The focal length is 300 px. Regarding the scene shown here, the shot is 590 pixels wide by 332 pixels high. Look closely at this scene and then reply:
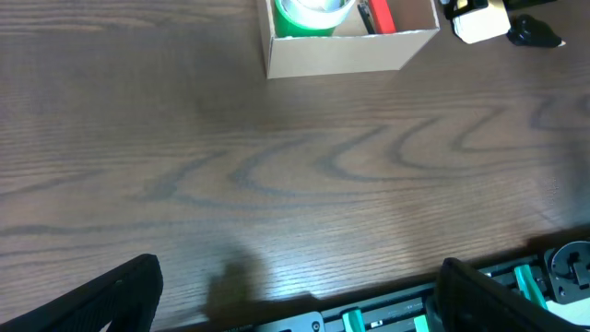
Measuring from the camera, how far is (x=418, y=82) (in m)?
0.428

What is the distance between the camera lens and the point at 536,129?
1.457 ft

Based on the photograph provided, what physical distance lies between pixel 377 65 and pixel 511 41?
0.793 feet

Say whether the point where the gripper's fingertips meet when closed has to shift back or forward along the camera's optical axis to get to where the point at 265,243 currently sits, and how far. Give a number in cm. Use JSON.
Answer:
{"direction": "forward", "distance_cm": 26.7}

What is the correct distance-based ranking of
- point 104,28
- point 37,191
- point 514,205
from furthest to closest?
point 514,205 > point 104,28 > point 37,191

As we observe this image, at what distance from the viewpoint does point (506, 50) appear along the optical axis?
0.460 metres

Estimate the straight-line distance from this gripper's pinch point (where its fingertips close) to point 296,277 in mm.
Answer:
284

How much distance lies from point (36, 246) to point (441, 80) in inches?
21.74

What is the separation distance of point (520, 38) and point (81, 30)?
0.617m

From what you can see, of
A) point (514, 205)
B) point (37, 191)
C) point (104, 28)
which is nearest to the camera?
point (37, 191)

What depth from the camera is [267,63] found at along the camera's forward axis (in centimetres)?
36.7

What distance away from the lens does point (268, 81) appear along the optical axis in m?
0.397

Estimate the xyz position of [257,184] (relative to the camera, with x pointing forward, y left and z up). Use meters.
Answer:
(0.372, 0.050, -0.023)

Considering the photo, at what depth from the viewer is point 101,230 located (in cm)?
33.9

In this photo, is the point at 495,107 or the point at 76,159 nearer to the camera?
the point at 76,159

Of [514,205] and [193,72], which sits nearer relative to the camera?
[193,72]

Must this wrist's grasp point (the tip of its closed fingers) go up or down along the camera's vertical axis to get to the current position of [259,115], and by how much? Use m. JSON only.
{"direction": "up", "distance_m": 0.099}

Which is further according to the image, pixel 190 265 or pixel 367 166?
pixel 367 166

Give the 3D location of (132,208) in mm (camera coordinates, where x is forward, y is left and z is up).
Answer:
(347, 193, -50)

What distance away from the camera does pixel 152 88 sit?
37.4cm

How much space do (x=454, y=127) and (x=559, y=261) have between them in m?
0.212

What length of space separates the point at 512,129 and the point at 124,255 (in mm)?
546

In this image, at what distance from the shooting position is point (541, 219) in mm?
421

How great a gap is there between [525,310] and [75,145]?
16.81 inches

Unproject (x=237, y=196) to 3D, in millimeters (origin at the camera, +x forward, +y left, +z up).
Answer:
(367, 74, -37)

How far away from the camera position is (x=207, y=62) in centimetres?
38.9

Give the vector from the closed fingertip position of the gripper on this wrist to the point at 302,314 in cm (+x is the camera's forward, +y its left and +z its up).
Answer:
(23.2, -0.6, -12.9)
